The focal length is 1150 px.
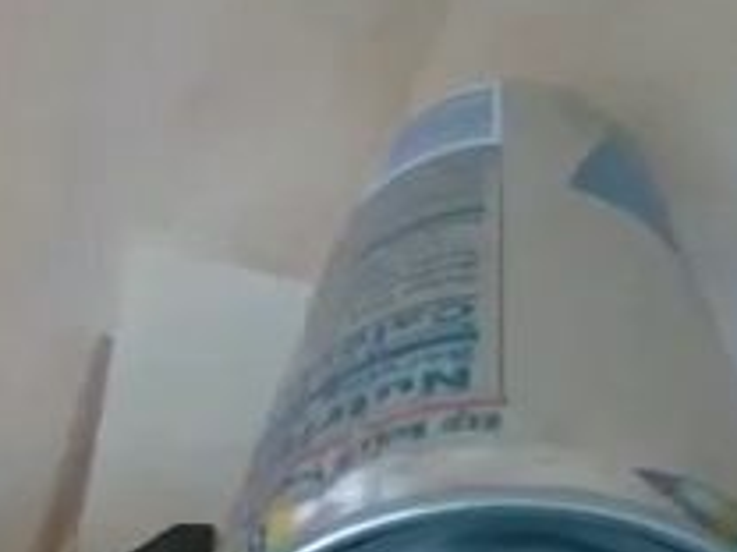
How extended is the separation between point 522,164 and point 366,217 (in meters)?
0.020

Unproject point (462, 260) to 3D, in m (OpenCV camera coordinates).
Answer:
(0.009, -0.001, 0.110)

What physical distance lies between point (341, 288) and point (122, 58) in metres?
0.098

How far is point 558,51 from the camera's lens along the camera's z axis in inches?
7.67

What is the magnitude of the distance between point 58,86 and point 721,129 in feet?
0.375

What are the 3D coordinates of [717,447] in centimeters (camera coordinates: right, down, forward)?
(2.5, 1.3, 8.2)

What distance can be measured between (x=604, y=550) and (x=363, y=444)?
0.018m

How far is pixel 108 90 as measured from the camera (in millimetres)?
204

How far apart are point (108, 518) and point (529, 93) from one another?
12.1 centimetres

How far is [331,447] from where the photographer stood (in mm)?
83

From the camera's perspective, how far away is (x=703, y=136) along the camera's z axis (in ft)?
0.648

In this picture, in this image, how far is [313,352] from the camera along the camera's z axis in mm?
108

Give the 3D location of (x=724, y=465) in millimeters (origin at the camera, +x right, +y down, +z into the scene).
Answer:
(25, 13, 79)

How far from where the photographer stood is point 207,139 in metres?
0.205

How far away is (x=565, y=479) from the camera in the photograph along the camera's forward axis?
0.073 m

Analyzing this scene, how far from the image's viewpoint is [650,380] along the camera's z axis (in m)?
0.088

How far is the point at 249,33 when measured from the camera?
198mm
